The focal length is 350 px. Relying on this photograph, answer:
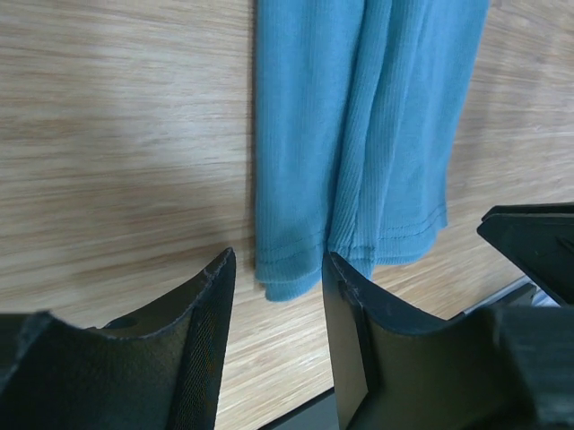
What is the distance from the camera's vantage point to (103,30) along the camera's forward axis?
0.10 metres

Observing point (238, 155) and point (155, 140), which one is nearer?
point (155, 140)

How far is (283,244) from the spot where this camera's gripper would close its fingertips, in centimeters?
0.9

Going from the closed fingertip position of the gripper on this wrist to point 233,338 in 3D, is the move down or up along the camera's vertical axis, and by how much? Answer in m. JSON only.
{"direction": "down", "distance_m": 0.040}

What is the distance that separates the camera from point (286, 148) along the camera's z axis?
0.470 ft

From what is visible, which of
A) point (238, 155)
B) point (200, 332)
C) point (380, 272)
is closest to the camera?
point (200, 332)

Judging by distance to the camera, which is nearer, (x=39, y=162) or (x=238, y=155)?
(x=39, y=162)

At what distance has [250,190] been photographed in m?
0.15

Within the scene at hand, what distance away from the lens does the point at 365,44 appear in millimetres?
149

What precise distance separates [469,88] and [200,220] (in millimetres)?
185

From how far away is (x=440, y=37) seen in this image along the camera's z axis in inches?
6.77

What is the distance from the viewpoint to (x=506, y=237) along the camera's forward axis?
19.1cm

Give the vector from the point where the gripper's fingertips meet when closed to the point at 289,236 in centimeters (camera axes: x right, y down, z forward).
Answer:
(0.4, -0.9, 0.7)

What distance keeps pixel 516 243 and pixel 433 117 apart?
0.267 feet

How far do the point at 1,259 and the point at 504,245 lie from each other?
22.3cm

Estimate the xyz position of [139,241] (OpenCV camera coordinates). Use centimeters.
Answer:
(-5.3, 0.9, 12.6)

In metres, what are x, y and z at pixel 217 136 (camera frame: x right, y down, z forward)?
(-0.026, -0.030, 0.130)

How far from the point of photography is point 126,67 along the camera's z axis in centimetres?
10.6

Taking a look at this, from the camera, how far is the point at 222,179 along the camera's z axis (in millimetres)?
138

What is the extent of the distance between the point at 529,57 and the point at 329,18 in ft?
0.64

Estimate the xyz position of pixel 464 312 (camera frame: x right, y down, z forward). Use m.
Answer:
(0.168, 0.091, 0.334)

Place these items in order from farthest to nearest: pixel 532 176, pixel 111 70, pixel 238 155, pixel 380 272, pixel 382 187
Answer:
pixel 532 176 > pixel 380 272 > pixel 382 187 > pixel 238 155 > pixel 111 70

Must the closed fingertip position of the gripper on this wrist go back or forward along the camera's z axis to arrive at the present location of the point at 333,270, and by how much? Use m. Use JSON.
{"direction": "back", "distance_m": 0.026}

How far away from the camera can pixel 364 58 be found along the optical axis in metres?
0.15

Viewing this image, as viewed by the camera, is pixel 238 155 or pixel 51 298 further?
pixel 238 155

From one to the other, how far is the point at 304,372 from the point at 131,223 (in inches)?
5.75

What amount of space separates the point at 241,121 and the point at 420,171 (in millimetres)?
100
